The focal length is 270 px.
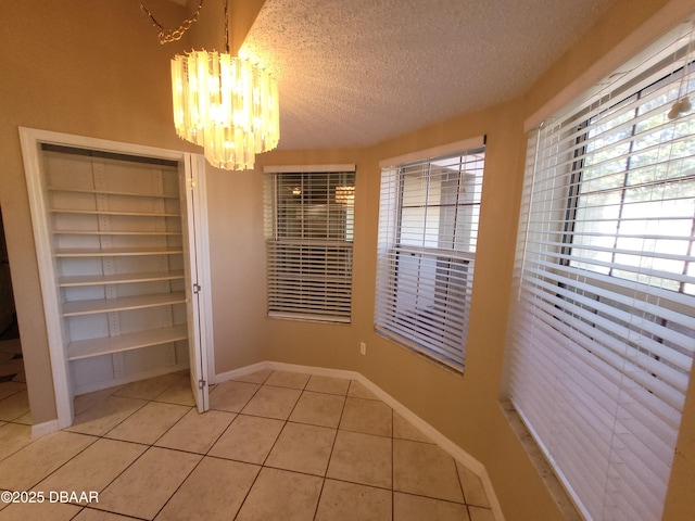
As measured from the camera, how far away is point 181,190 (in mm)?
2018

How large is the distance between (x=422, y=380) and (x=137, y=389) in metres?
2.51

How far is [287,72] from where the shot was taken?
124 cm

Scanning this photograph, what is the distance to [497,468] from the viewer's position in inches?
56.0

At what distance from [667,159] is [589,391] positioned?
2.39 ft

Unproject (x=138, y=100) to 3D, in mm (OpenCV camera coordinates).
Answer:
(-1465, -1123, 1880)

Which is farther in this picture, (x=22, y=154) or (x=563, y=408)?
(x=22, y=154)

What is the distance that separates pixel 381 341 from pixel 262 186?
181 cm

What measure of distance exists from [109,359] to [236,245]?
1517mm

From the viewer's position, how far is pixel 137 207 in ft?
7.68

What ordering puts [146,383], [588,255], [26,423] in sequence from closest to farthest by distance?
1. [588,255]
2. [26,423]
3. [146,383]

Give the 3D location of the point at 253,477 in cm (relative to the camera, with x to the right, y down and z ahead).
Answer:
(-56, 130, 160)

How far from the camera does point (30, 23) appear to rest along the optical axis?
1.56 metres

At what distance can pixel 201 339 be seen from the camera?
204 centimetres

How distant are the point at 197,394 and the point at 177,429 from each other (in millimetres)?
243

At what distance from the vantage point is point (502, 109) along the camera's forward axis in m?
1.45

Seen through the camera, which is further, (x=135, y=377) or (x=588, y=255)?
(x=135, y=377)

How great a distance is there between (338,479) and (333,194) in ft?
6.95

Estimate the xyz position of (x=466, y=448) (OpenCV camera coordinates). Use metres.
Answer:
(0.76, 1.20, 1.71)

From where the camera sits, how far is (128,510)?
1.39 m

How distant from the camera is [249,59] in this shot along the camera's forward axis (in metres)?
1.13

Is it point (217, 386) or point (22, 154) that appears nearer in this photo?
point (22, 154)

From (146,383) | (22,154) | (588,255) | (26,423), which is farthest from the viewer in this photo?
(146,383)
